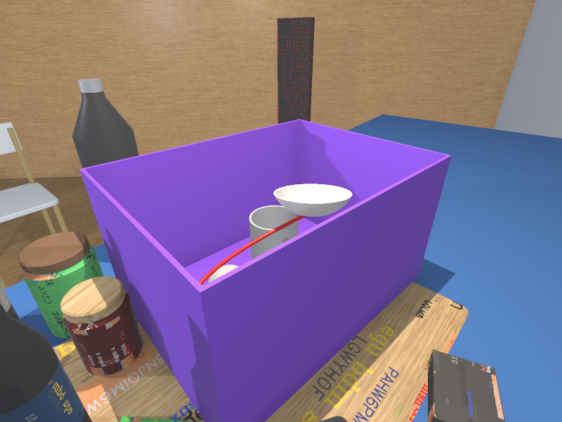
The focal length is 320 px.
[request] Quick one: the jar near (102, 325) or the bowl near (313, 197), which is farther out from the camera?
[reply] bowl
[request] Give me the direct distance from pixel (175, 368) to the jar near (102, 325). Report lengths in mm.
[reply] 96
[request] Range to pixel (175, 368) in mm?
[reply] 365
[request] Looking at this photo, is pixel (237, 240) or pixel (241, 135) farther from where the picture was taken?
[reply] pixel (237, 240)
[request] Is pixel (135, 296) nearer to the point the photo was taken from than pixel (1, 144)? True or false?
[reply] True.
